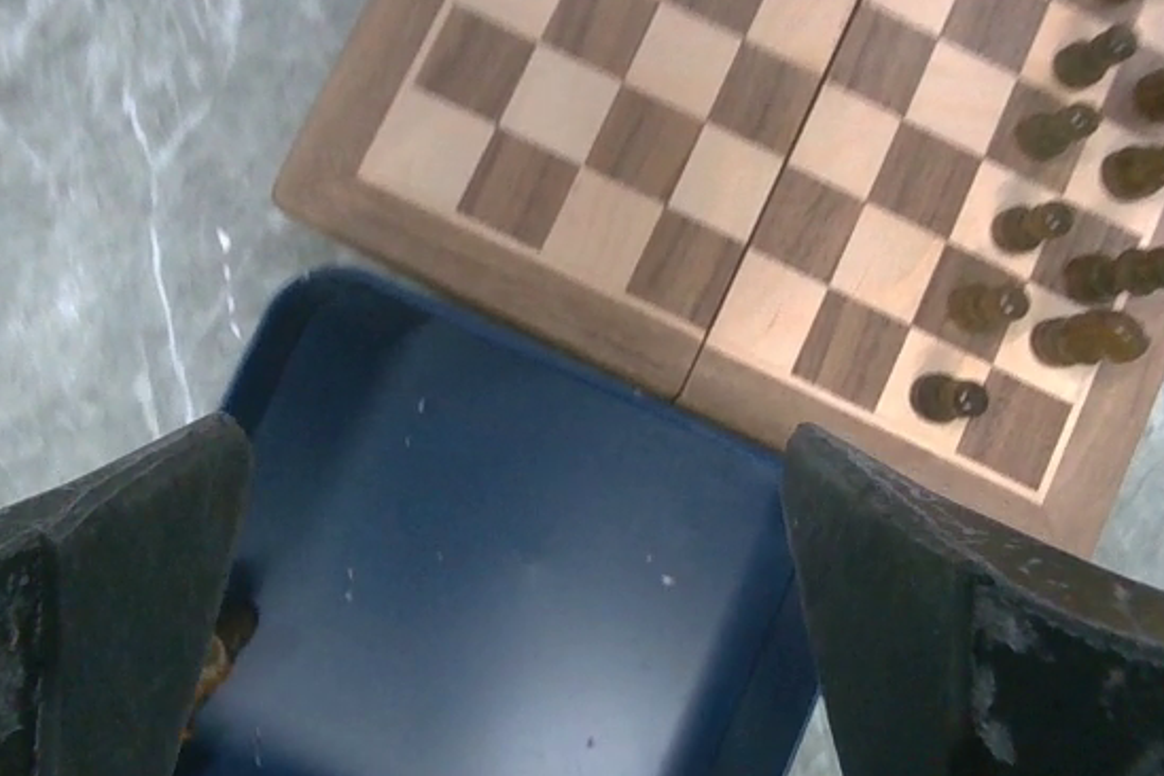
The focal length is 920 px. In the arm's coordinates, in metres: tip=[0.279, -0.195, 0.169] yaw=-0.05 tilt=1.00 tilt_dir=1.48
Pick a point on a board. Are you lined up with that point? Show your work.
Board: at (721, 13)
Where the gripper would land if lowered straight down: (503, 428)
Error right in the picture ≈ 0.068 m
Error up in the picture ≈ 0.135 m
Picture right, in the arm's axes = (cos(yaw), sin(yaw)) = (cos(-0.05), sin(-0.05)) = (0.999, -0.050)
Picture up, in the arm's axes = (-sin(yaw), cos(yaw)) = (0.050, 0.999)
Move = error right × picture right + error up × picture up = 0.068 × (0.999, -0.050) + 0.135 × (0.050, 0.999) = (0.075, 0.131) m
Target = tip + move = (0.279, -0.195) + (0.075, 0.131) = (0.354, -0.064) m
Length of the move = √(0.075² + 0.131²) = 0.151 m
Lined up (within 0.02 m)? 0.151 ≥ 0.02, so no
